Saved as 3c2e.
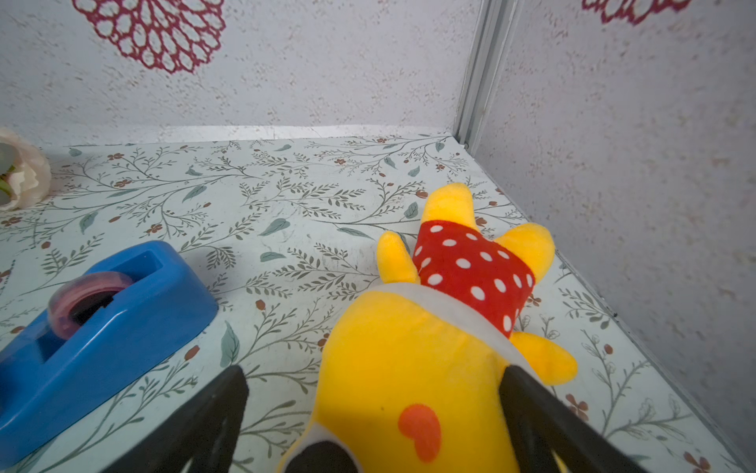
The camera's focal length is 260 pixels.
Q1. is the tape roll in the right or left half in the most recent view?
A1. left

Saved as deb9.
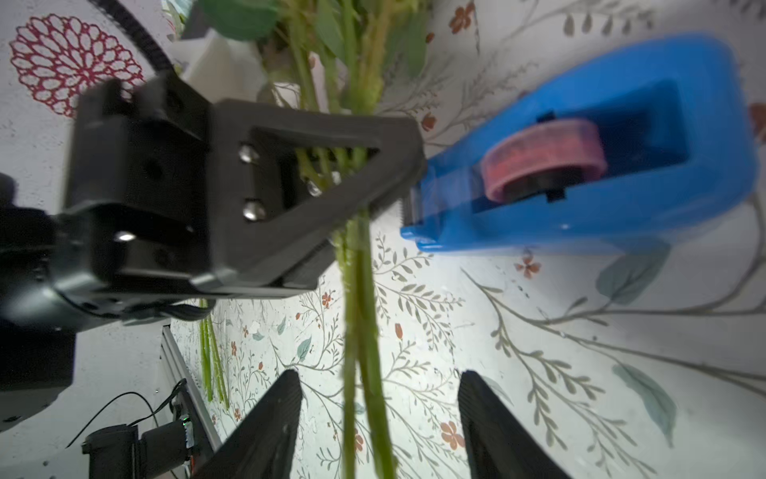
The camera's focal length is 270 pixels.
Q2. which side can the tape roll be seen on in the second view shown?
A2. right

